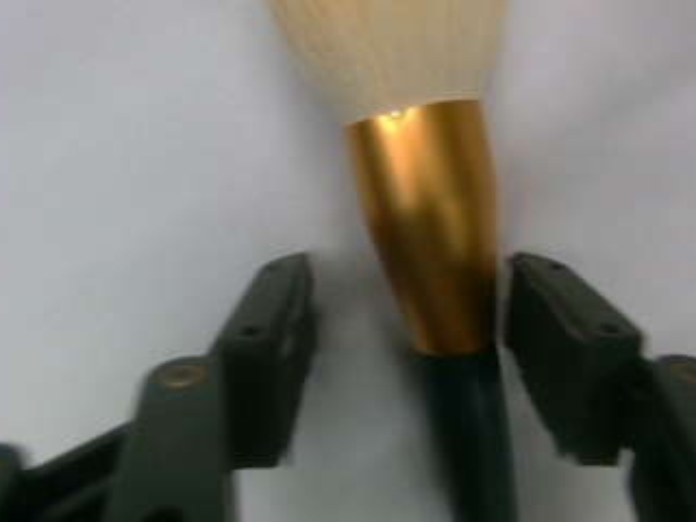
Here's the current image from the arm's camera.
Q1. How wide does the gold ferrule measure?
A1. approx. 0.019 meters

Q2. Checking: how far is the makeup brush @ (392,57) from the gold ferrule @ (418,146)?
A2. approx. 0.013 meters

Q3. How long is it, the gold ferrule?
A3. approx. 0.038 meters

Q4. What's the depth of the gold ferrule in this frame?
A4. approx. 0.068 meters

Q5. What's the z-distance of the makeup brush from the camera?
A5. approx. 0.065 meters

